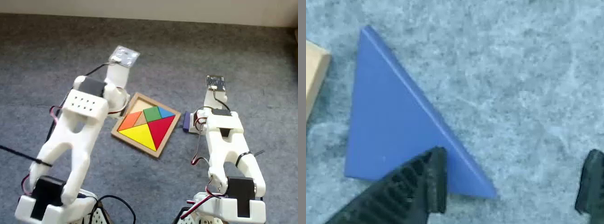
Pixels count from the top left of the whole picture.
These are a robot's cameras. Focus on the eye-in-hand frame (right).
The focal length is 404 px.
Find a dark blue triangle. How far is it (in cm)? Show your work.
Pixel: (391, 115)
Endpoints: (347, 176), (434, 109)
Size in pixels = √((434 − 347)² + (176 − 109)²) = 110 px
Physical size ≈ 3.6 cm
Distance from the camera = focal length × physical size / size in pixels = 404 × 3.6 / 110 = 13.2 cm
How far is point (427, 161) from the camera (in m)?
0.117
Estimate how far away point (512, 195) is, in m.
0.134
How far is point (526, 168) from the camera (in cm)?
13.2
